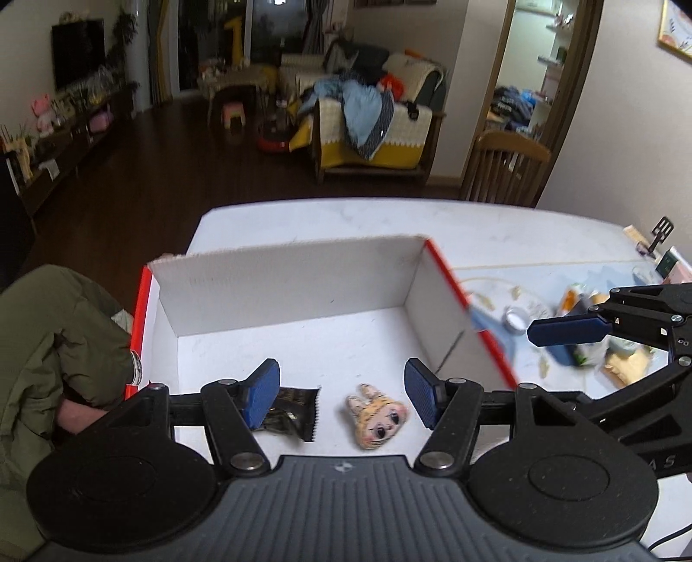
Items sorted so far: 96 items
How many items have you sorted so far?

I have sorted 96 items so far.

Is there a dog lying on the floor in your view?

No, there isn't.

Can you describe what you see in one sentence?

An open white box with red edges sits on a white table with a small plush toy and a dark shiny packet inside, black robot gripper parts are in front of it, and a living room is in the background.

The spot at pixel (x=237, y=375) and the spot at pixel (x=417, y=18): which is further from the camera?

spot at pixel (x=417, y=18)

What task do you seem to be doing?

I seem to be moving small items into or out of an open box on a table.

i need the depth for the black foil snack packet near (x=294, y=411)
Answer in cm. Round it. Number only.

26

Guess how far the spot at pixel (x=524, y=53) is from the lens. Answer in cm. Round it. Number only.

262

